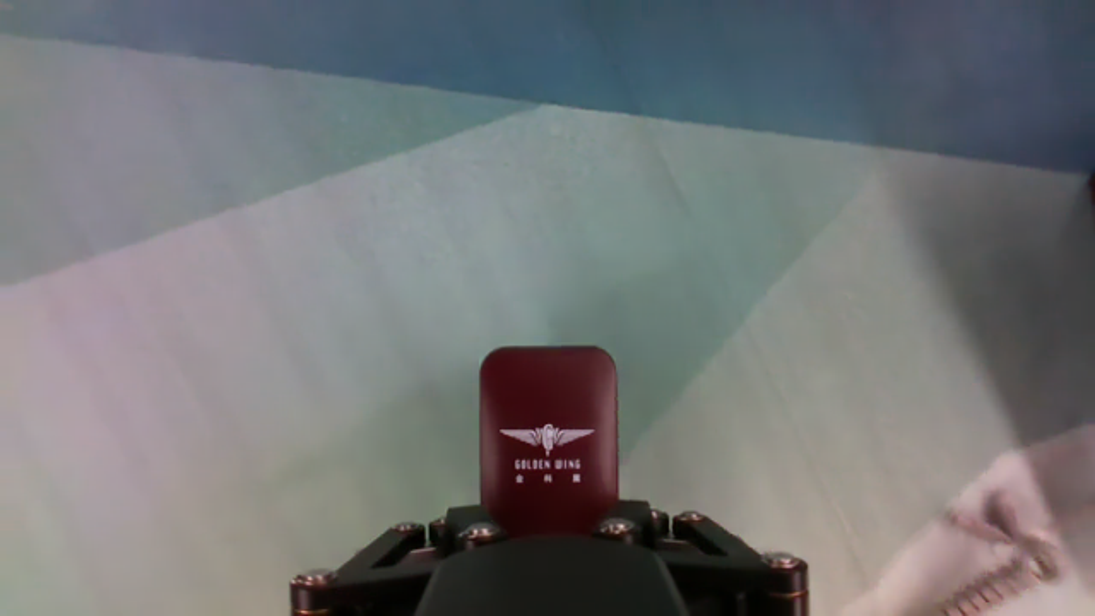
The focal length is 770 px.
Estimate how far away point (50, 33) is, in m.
0.311
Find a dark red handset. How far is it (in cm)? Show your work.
Location: (550, 450)
Opposite edges: (481, 442), (616, 442)
Apparent size = 616 - 481 = 135 px
Actual size: about 3.1 cm
Distance = focal length * actual size / apparent size = 770 * 3.1 / 135 = 17.7 cm
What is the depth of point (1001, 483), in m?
0.342
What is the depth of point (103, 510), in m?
0.338
